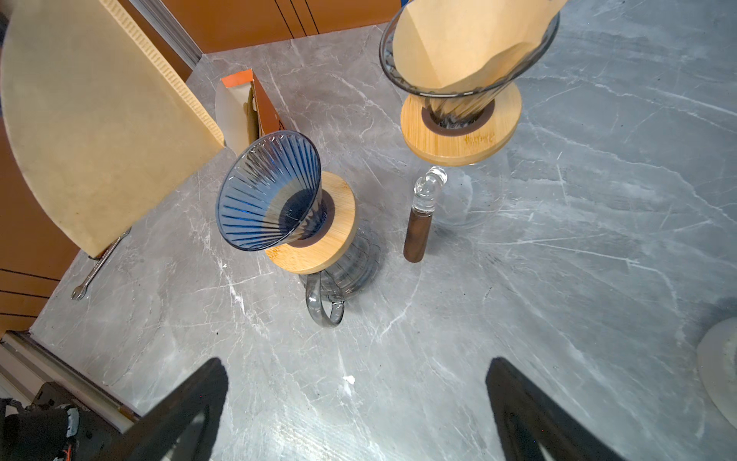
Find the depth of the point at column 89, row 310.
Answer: 45.7 cm, roughly.
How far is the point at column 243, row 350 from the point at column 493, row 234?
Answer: It's about 33.6 cm.
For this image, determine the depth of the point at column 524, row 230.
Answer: 28.5 cm.
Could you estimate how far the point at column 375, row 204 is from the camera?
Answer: 35.9 cm.
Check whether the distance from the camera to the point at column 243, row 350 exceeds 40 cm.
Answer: no
